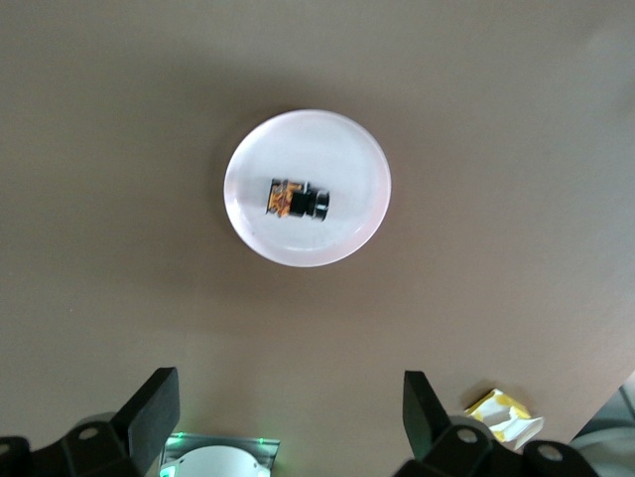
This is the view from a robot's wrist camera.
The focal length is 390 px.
Prompt: In this picture, how far from the camera is the plate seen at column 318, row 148?
Response: 412mm

Prompt: Relative to the hand, does the plate fall on the left or right?
Response: Right

Prompt: As the gripper's camera sees it, which way, up or down, to aim at the plate?
Response: Up

